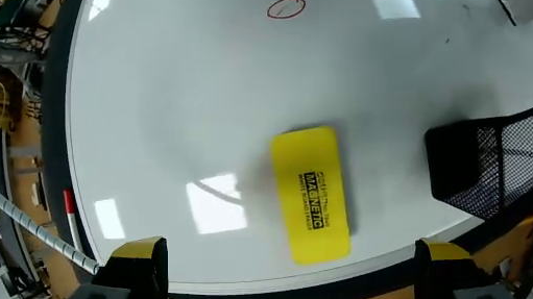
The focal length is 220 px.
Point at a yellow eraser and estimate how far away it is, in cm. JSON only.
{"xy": [305, 155], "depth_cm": 16.3}
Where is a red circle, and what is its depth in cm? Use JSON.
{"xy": [272, 13], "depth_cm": 18.5}
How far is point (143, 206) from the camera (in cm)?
19.5
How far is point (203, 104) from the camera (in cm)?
19.0
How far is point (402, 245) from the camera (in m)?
0.19
